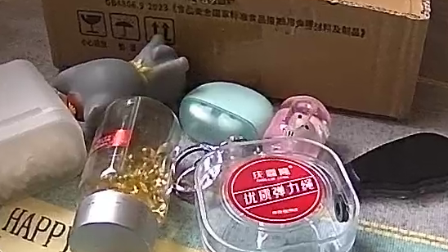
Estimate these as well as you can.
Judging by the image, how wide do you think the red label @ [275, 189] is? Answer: 47 millimeters
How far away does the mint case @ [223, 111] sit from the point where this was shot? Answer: 360 millimeters
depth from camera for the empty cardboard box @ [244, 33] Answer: 372 millimeters
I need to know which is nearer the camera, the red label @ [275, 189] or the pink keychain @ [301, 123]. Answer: the red label
